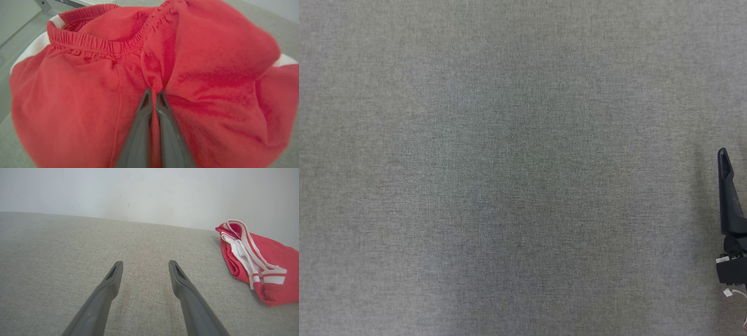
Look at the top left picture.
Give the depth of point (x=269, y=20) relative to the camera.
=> 5.7 inches.
